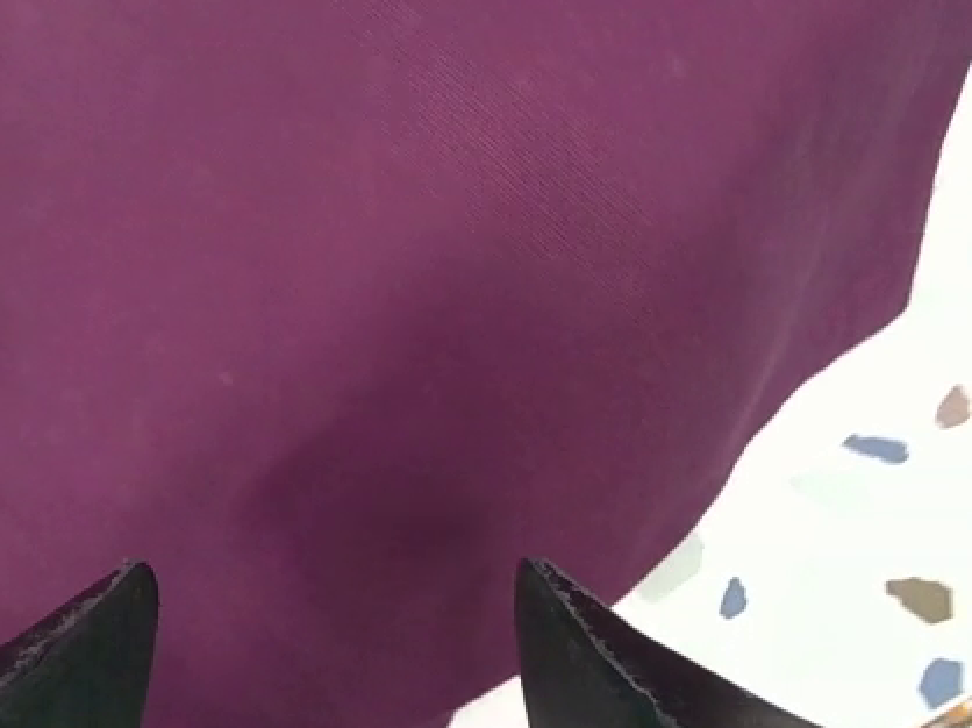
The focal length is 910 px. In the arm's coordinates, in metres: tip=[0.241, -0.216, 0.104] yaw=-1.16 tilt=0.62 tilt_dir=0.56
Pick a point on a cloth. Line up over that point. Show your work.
Cloth: at (329, 210)
Spot straight below the gripper: (357, 521)
Error right in the image: about -0.005 m
Error up in the image: about 0.058 m
Image right, in the arm's axes = (cos(yaw), sin(yaw)) = (cos(-1.16), sin(-1.16)) = (0.399, -0.917)
Image up, in the arm's axes = (-sin(yaw), cos(yaw)) = (0.917, 0.399)
Move = error right * image right + error up * image up = -0.005 * (0.399, -0.917) + 0.058 * (0.917, 0.399) = (0.051, 0.028) m
Goal = tip + move = (0.241, -0.216) + (0.051, 0.028) = (0.292, -0.188) m
Distance to move = sqrt(0.051^2 + 0.028^2) = 0.058 m
Lined up to begin with (within 0.02 m)? 0.058 >= 0.02, so no
